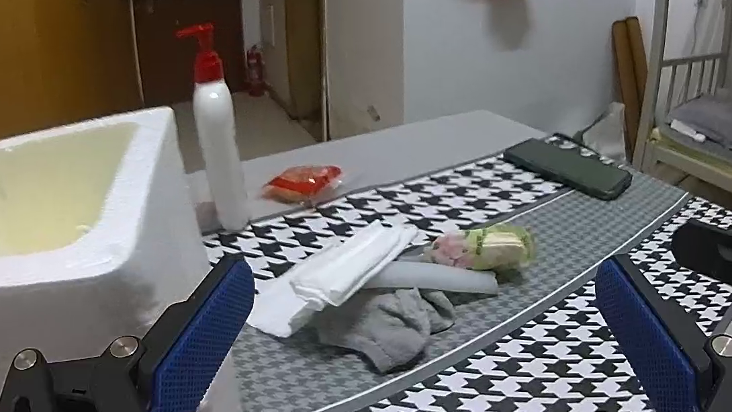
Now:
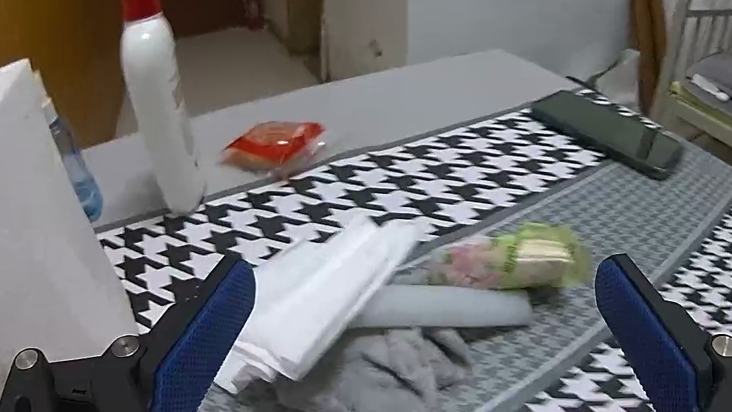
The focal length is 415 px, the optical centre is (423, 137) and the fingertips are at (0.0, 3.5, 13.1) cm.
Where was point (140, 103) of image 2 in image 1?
[209, 147]
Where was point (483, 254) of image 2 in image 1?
[460, 242]
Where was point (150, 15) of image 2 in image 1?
[216, 79]
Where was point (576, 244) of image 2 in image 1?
[529, 238]
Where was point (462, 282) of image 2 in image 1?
[447, 262]
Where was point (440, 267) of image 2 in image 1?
[430, 252]
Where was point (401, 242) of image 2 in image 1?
[404, 236]
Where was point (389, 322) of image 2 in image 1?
[397, 284]
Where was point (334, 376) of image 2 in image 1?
[359, 321]
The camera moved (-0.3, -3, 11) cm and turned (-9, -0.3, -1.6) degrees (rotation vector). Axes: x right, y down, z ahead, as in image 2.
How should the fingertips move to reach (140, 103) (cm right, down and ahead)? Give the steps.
In image 1: (209, 147)
Lens distortion: too large to triangulate
Depth ≈ 22.8 cm
Right of the camera ≈ -18.8 cm
Down from the camera ≈ -2.3 cm
Offset = (right, down, depth) − fingertips = (-18.8, -2.3, 22.8) − (0.0, 3.5, 13.1) = (-18.8, -5.8, 9.7) cm
Would the fingertips close on that exact spot? no
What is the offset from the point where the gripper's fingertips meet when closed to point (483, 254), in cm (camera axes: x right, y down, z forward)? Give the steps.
In image 1: (460, 242)
Lens distortion: small
Without the rotation = (460, 242) rotated by (9, 0.3, 1.6) degrees = (459, 176)
Disparity in y = 176 − 254 = -78 px
Pixels from centre = 176 − 137 = 39 px
Depth = (focal length × move down − pixels from centre × move ahead) / disparity = (415 × (-3) − 39 × 11) / (-78) = (-1245 − 429) / (-78) = -1674 / (-78) = 21.5 cm
Right of the camera ≈ 3.2 cm
Down from the camera ≈ 6.2 cm
Offset = (right, down, depth) − fingertips = (3.2, 6.2, 21.5) − (0.0, 3.5, 13.1) = (3.2, 2.7, 8.4) cm
Would the fingertips close on that exact spot? no
